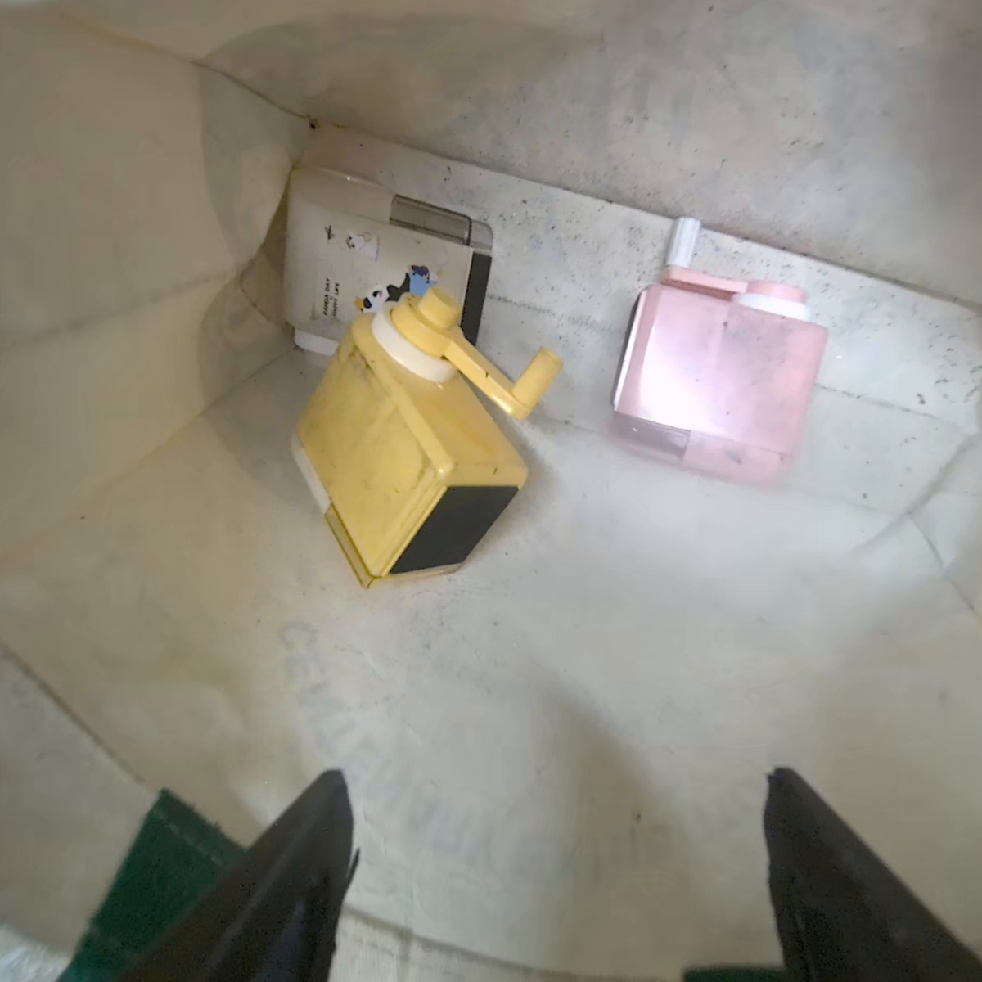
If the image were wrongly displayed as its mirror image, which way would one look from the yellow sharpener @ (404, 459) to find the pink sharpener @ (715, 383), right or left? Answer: left
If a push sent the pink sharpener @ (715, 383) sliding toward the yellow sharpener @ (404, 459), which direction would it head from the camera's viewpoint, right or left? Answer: left
